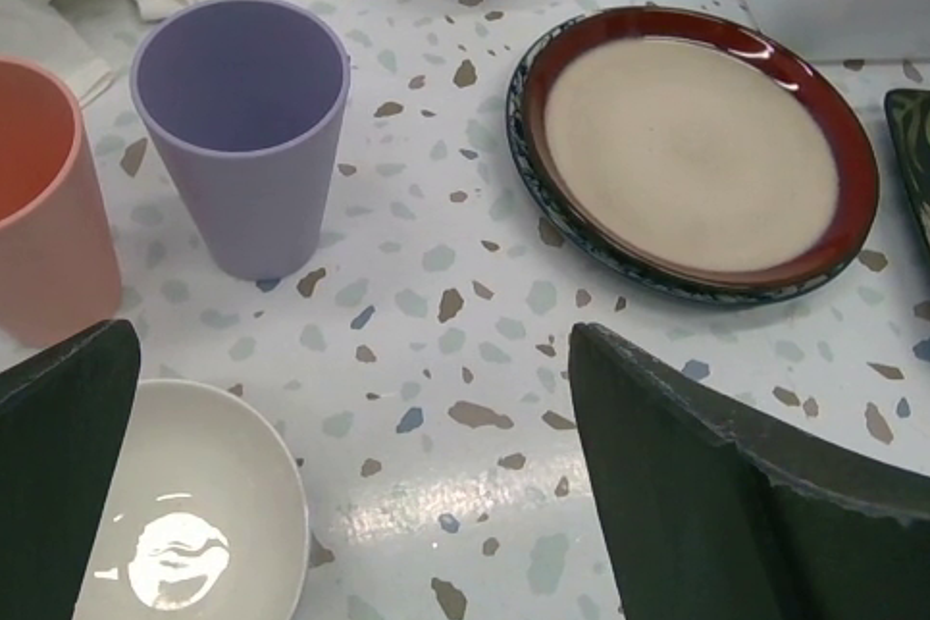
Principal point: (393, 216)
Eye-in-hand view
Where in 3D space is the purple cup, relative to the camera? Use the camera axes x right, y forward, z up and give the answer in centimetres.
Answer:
(-7.0, 34.6, 6.3)
